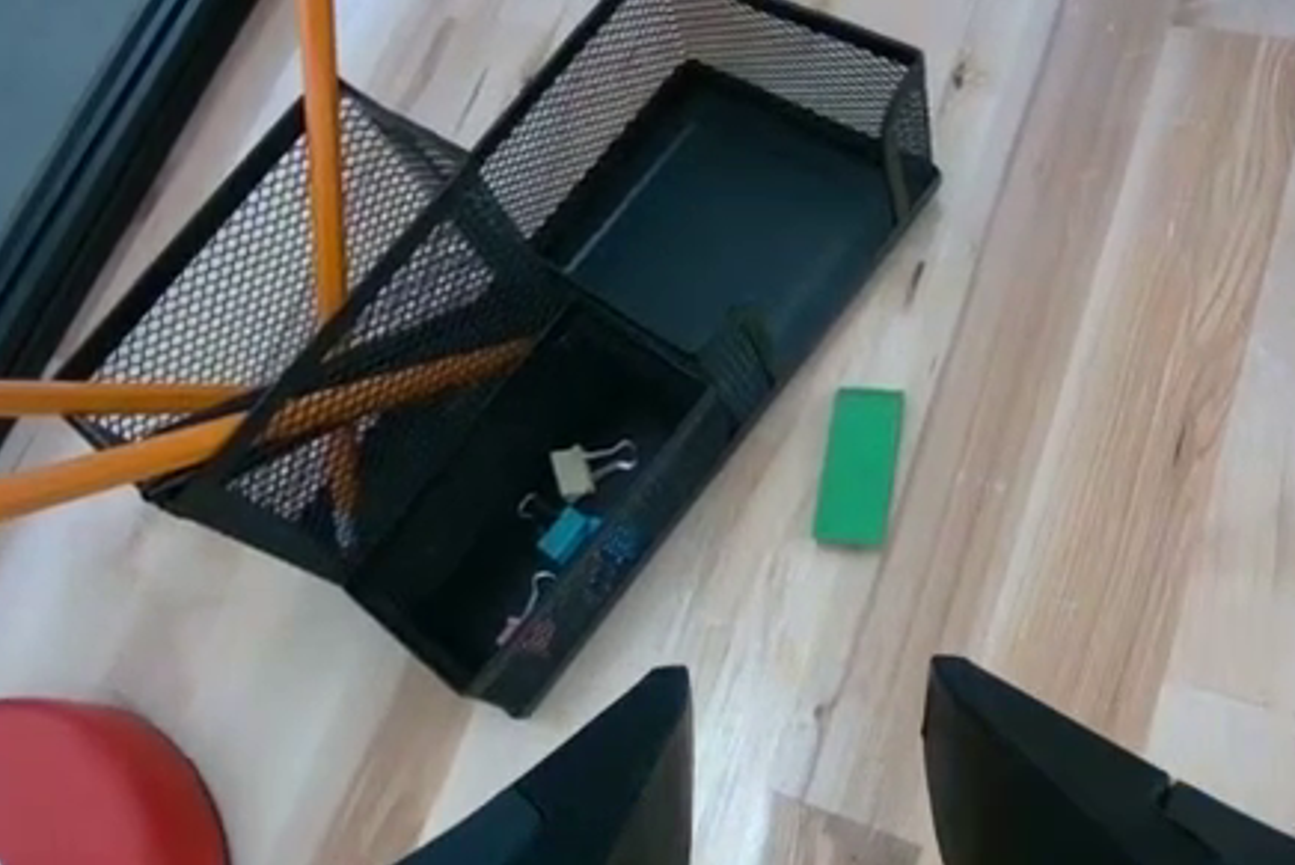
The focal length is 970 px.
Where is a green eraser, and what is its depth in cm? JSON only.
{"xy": [856, 468], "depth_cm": 27.0}
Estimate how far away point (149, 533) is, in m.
0.326
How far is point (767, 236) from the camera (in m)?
0.307
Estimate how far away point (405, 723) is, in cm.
28.3
